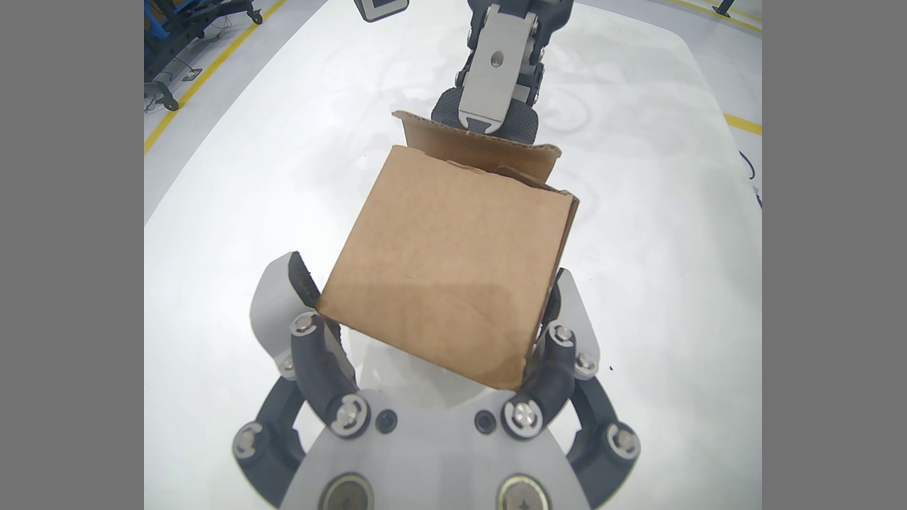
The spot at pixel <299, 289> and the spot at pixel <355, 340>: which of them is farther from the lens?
the spot at pixel <355, 340>
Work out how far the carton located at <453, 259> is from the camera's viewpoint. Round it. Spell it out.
four inches
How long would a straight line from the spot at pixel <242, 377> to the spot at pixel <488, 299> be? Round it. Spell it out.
seven inches
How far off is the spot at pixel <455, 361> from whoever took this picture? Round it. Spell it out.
three inches
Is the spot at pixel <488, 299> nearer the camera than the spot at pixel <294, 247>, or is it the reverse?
the spot at pixel <488, 299>
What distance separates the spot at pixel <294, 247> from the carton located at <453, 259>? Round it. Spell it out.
six inches
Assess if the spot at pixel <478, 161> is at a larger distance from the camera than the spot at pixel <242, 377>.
no
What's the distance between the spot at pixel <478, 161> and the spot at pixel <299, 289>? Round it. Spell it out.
four inches
